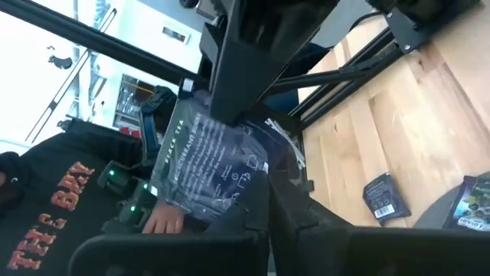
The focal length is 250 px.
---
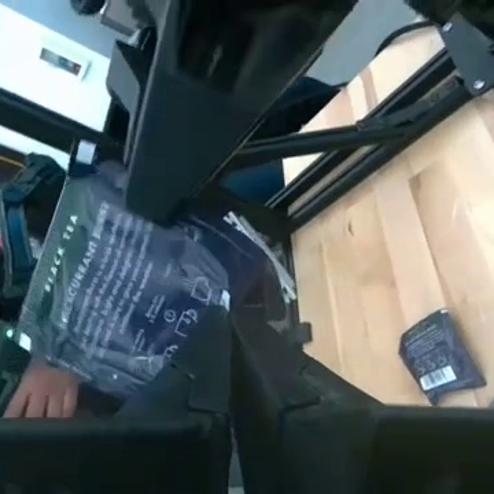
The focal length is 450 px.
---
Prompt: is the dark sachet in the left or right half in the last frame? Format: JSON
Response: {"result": "right"}

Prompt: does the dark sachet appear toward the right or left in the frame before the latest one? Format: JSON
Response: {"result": "right"}

